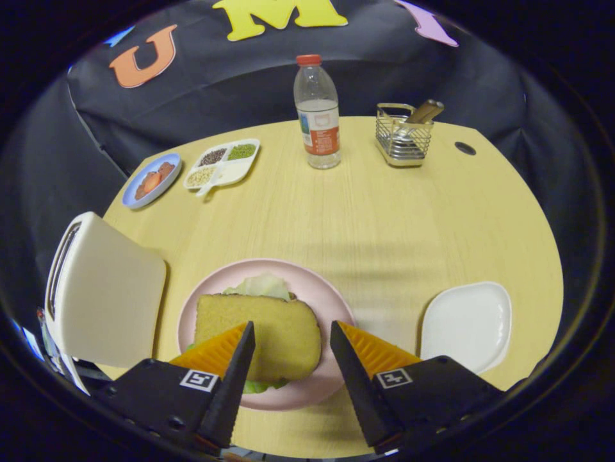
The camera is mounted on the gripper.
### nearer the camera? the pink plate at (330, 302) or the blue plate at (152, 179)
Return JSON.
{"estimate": "pink plate"}

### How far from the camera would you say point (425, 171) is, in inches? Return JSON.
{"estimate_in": 12.6}

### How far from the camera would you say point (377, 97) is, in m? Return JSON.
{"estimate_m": 0.493}

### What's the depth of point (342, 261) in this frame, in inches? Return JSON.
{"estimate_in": 9.6}

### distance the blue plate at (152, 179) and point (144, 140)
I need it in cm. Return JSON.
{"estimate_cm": 40.3}

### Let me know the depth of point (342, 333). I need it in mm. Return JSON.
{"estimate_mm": 121}

